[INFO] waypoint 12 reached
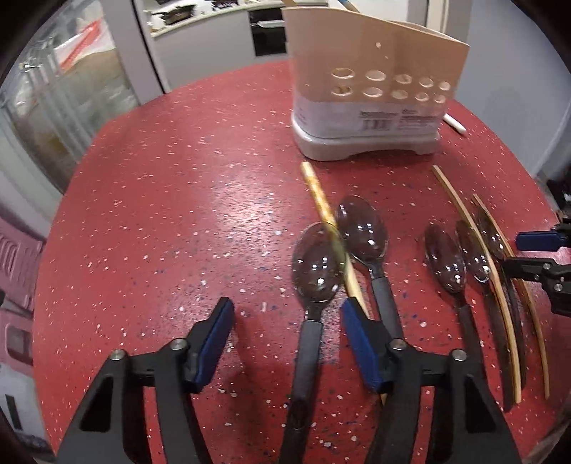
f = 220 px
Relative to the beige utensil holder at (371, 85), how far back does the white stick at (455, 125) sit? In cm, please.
8.7 cm
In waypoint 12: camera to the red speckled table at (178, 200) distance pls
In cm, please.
18.0 cm
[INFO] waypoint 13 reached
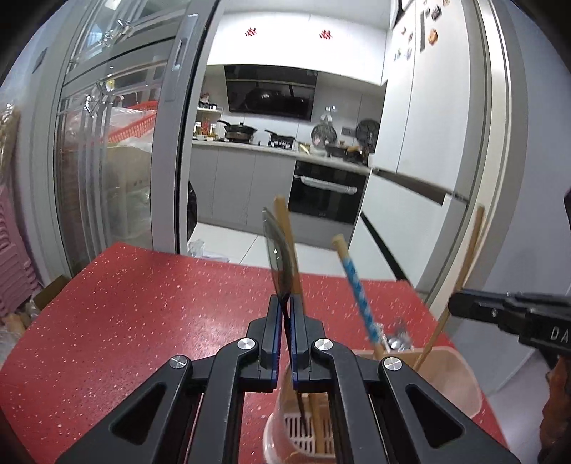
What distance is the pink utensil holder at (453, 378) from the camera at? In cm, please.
12.5 cm
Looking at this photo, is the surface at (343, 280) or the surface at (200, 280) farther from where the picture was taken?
the surface at (343, 280)
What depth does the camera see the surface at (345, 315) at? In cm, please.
37.7 cm
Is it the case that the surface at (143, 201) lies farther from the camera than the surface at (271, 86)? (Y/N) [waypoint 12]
N
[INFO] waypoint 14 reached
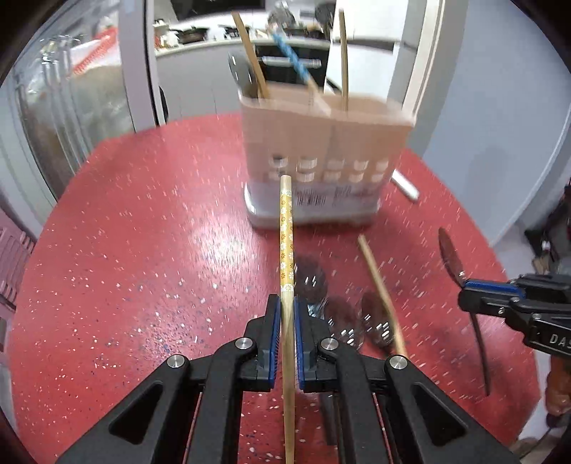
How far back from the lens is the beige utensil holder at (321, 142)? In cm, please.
17.5 cm
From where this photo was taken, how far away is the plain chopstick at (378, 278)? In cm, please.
20.2 cm
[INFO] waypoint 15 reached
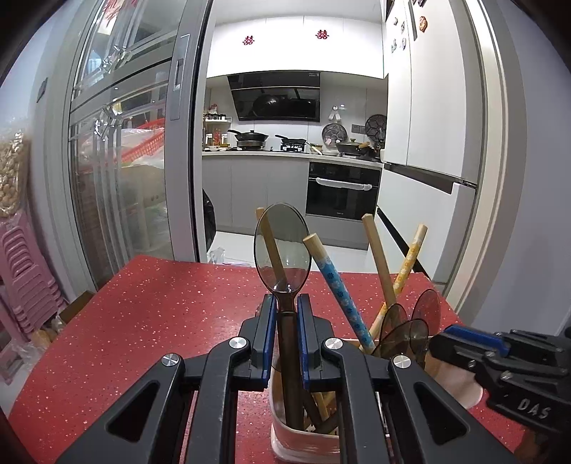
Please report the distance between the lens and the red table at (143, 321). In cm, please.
30.2 cm
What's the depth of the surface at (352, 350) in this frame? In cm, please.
7.5 cm
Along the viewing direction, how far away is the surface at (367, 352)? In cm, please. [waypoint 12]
7.6 cm
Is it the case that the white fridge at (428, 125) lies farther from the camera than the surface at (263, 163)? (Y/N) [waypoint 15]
N
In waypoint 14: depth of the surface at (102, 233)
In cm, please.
21.4 cm
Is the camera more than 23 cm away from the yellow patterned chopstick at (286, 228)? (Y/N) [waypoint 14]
N
